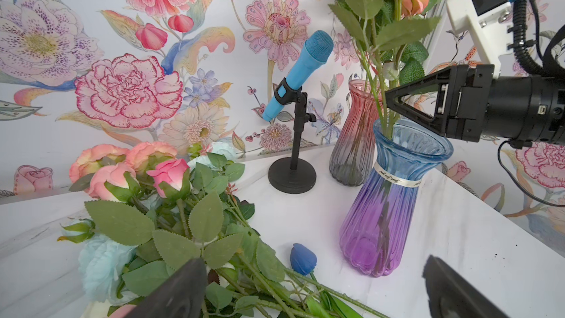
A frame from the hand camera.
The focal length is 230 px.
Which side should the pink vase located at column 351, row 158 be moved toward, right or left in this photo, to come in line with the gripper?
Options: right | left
left
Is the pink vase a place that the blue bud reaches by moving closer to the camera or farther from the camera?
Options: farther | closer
farther
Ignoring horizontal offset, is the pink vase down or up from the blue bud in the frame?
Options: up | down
up
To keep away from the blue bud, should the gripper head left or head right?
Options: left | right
right
